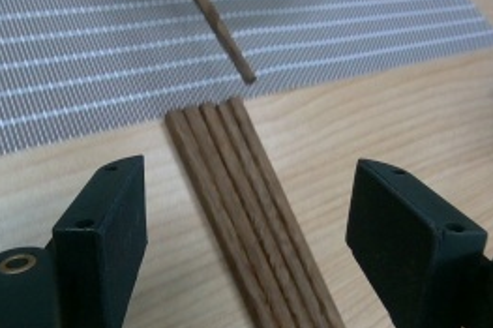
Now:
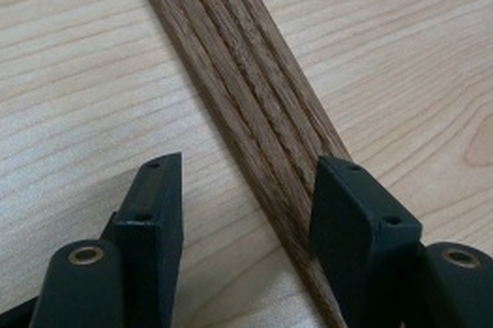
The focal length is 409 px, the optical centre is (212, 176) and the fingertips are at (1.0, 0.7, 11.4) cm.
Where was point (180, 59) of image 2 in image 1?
[211, 226]
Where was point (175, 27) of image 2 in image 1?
[209, 202]
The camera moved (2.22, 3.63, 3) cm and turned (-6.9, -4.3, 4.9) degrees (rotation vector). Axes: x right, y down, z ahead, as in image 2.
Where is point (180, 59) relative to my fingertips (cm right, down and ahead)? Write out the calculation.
In image 1: (211, 226)
Lens distortion: small
Corrected for the turn = (211, 226) rotated by (6.9, 4.3, -4.9) degrees = (244, 175)
Parallax in y = 175 - 59 = 116 px
Pixels from centre = 175 - 176 = -1 px
Depth = (focal length * move down - pixels from centre * move ahead) / parallax = (409 * 3.63 - (-1) * 3) / 116 = (1484.67 - (-3)) / 116 = 1487.67 / 116 = 12.8 cm
Right of the camera = (x - centre x) * depth / focal length = (180 - 212) * 12.8 / 409 = -1.0 cm
Down from the camera = (y - centre y) * depth / focal length = (59 - 176) * 12.8 / 409 = -3.7 cm
Offset = (right, down, depth) - fingertips = (-1.0, -3.7, 12.8) - (1.0, 0.7, 11.4) = (-2.0, -4.4, 1.4) cm
Between the fingers? no
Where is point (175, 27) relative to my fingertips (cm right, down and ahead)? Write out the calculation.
In image 1: (209, 202)
Lens distortion: small
Corrected for the turn = (209, 202) rotated by (6.9, 4.3, -4.9) degrees = (240, 152)
Parallax in y = 152 - 27 = 125 px
Pixels from centre = 152 - 176 = -24 px
Depth = (focal length * move down - pixels from centre * move ahead) / parallax = (409 * 3.63 - (-24) * 3) / 125 = (1484.67 - (-72)) / 125 = 1556.67 / 125 = 12.5 cm
Right of the camera = (x - centre x) * depth / focal length = (175 - 212) * 12.5 / 409 = -1.1 cm
Down from the camera = (y - centre y) * depth / focal length = (27 - 176) * 12.5 / 409 = -4.6 cm
Offset = (right, down, depth) - fingertips = (-1.1, -4.6, 12.5) - (1.0, 0.7, 11.4) = (-2.1, -5.3, 1.1) cm
Between the fingers? no
